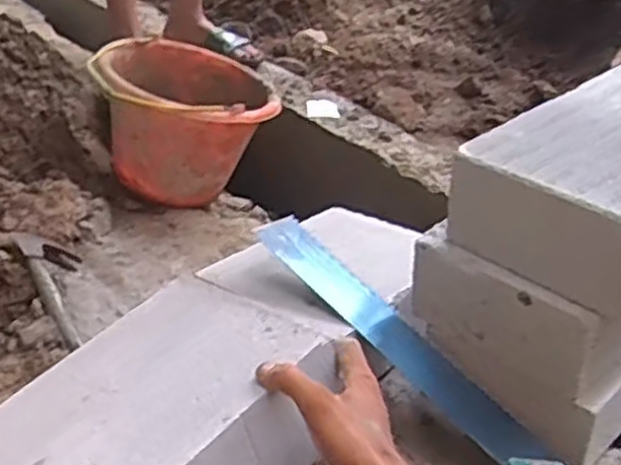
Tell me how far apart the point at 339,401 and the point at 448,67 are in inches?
55.70

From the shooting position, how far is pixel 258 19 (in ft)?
6.767

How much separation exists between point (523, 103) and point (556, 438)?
3.349 feet

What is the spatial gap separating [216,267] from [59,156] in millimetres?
449

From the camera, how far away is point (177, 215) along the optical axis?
1.206 m

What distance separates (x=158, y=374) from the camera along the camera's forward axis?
0.596 m

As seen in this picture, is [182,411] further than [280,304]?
No

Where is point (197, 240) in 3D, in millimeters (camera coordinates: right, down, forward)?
(-172, 14, 1135)

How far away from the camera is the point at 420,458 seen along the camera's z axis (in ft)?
2.499

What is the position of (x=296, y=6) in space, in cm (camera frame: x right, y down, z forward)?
(-4.2, -61.6, 211.7)

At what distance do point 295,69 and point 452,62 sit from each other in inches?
15.15

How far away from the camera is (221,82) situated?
4.247 feet

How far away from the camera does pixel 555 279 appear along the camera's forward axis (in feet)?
2.221

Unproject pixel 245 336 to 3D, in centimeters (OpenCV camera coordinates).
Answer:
(-5.4, 8.7, 61.3)

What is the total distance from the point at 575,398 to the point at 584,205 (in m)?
0.199

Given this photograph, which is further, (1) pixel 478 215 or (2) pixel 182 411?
(1) pixel 478 215

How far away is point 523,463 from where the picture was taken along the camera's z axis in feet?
2.227

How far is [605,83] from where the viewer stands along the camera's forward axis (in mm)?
847

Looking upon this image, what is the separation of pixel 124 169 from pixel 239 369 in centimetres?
70.8

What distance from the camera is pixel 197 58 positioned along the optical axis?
131.3 cm
